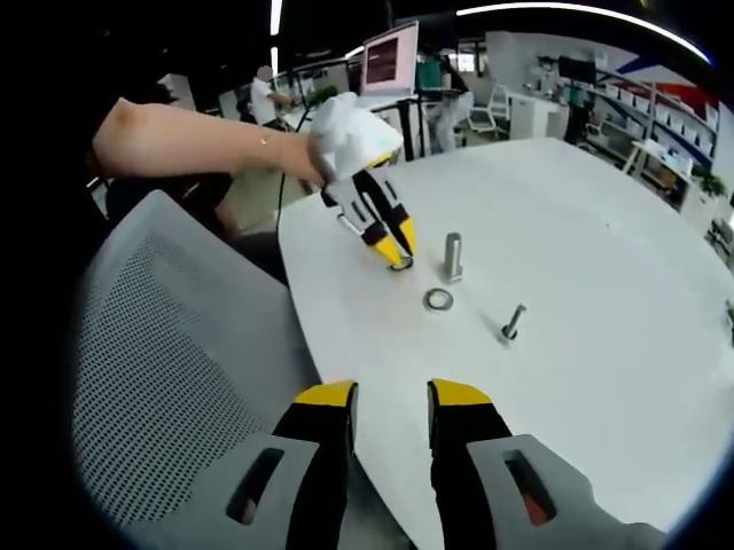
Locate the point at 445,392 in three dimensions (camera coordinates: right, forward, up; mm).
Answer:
(26, 92, -50)

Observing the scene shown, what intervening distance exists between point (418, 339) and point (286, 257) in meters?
0.27

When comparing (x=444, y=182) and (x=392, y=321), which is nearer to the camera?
(x=392, y=321)

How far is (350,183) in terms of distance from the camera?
0.25 metres

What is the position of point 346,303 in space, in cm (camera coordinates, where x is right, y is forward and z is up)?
(-4.8, 31.2, -3.8)

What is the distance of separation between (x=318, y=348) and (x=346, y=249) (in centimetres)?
17.7

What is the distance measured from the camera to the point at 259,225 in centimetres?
212.2

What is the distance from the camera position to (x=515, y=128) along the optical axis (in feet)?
9.03

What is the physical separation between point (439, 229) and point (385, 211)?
134mm

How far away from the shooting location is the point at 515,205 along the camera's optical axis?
420mm

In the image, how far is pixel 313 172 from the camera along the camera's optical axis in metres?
0.24

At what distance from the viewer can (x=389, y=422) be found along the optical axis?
0.662 ft

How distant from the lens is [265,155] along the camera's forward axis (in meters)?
0.22

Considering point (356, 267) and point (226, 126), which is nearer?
point (226, 126)

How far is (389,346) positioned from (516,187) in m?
0.46

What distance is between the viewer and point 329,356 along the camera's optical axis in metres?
0.26

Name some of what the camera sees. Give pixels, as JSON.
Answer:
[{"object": "mesh chair", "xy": [161, 378]}]

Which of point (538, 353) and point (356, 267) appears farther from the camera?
point (356, 267)
